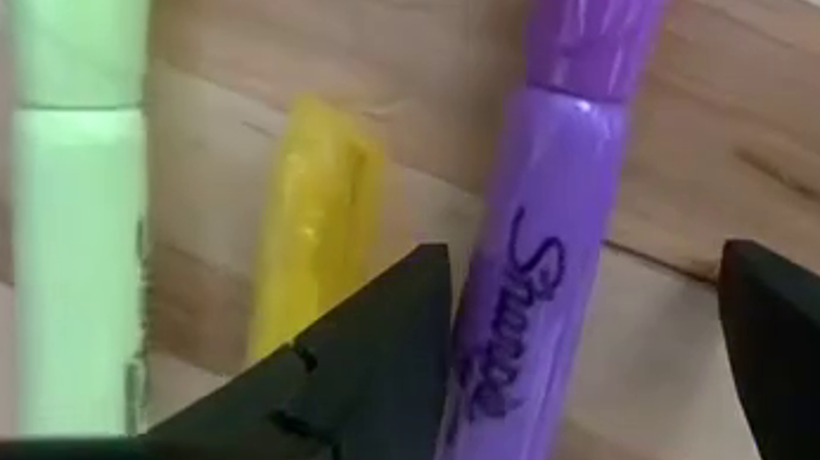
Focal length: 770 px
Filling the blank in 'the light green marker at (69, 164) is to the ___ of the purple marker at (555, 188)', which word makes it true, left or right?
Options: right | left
left
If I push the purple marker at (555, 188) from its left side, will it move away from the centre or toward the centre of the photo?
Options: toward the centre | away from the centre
away from the centre
